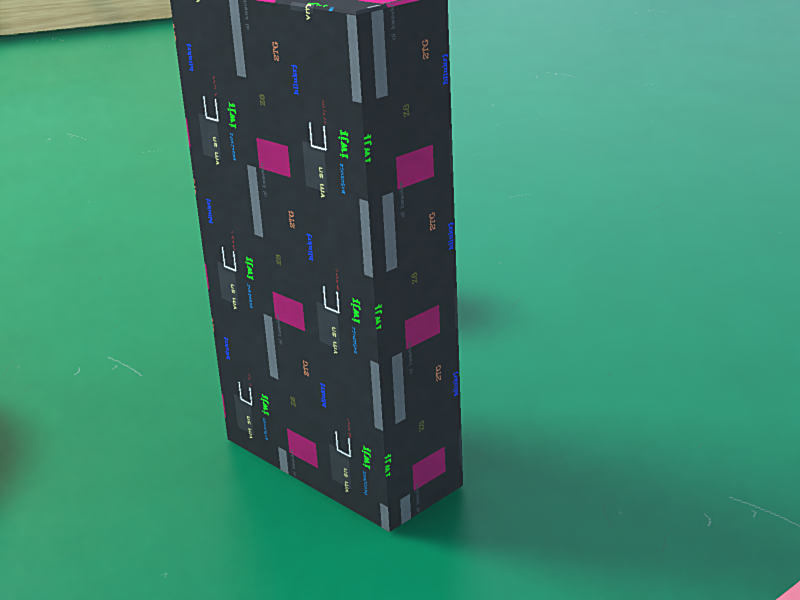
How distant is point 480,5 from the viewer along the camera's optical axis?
1207 mm

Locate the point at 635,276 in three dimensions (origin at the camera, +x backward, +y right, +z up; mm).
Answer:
(-550, 113, 11)

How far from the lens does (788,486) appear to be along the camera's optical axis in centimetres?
38.6

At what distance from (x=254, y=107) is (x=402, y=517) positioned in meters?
0.140

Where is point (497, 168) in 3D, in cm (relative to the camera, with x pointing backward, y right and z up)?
(-71.0, 6.1, 8.2)

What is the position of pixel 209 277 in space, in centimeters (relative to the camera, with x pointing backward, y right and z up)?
(-40.1, -6.7, 0.8)

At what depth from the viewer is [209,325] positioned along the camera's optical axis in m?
0.524

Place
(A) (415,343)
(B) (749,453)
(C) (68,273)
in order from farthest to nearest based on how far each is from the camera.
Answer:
1. (C) (68,273)
2. (B) (749,453)
3. (A) (415,343)

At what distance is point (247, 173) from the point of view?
363 mm

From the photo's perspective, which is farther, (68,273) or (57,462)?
(68,273)

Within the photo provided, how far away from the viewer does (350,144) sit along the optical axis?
12.69 inches

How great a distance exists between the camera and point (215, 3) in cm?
34.6

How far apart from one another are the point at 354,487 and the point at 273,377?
0.048 meters

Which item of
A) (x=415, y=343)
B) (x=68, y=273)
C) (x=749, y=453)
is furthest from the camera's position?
(x=68, y=273)

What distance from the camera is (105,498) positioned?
0.400 m

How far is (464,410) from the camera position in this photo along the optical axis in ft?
1.453

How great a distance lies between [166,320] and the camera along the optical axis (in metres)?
0.531

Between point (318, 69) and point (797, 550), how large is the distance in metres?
0.207

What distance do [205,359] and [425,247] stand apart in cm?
17.7

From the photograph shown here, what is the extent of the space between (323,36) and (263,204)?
67 millimetres

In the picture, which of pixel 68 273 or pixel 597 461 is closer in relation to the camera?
pixel 597 461

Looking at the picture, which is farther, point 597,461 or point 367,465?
point 597,461

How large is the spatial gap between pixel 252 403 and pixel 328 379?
51 millimetres
